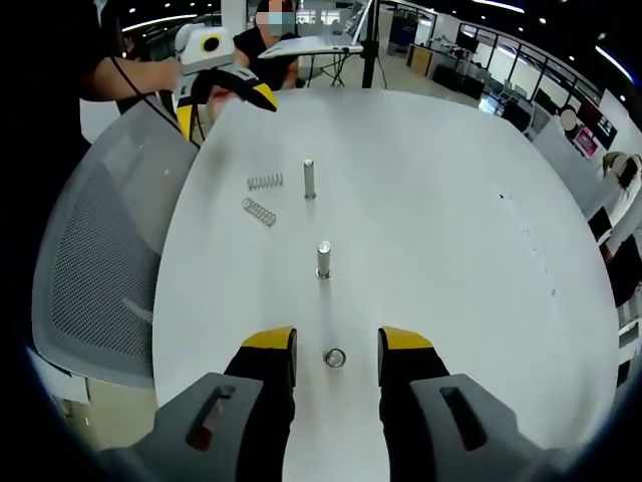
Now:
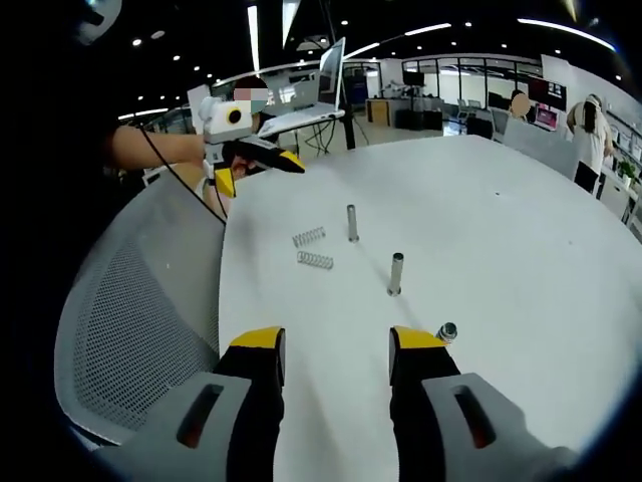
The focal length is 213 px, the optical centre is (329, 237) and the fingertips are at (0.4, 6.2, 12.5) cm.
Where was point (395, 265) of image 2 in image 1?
[321, 254]
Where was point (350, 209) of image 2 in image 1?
[308, 165]
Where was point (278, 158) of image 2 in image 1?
[252, 91]
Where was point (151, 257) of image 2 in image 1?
[121, 181]
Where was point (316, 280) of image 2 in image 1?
[252, 235]
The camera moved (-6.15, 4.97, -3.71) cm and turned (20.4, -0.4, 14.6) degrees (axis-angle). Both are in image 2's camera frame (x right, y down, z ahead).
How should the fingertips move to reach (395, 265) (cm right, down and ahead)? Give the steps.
Match in image 1: (321, 254)
Lens distortion: small
With the camera's turn undone = (321, 254) rotated by (-20.4, 0.4, -14.6) degrees = (337, 337)
Parallax in y = 337 - 265 = 72 px
Pixels from centre = 337 - 237 = 100 px
Depth = (focal length × move down - pixels from centre × move ahead) / parallax = (213 × 4.97 - 100 × (-3.71)) / 72 = (1058.61 - (-371)) / 72 = 1429.61 / 72 = 19.9 cm
Right of the camera ≈ 6.4 cm
Down from the camera ≈ 2.7 cm
From the fingertips = (right, down, depth) - fingertips = (6.4, 2.7, 19.9) - (0.4, 6.2, 12.5) = (6.0, -3.5, 7.4) cm
Between the fingers? no
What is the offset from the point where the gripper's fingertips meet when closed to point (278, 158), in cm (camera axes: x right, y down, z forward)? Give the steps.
Match in image 1: (252, 91)
Lens distortion: too large to triangulate
Estimated depth ≈ 29.4 cm
Right of the camera ≈ -7.6 cm
Down from the camera ≈ -11.8 cm
From the fingertips = (right, down, depth) - fingertips = (-7.6, -11.8, 29.4) - (0.4, 6.2, 12.5) = (-8.0, -18.0, 16.9) cm
Between the fingers? no
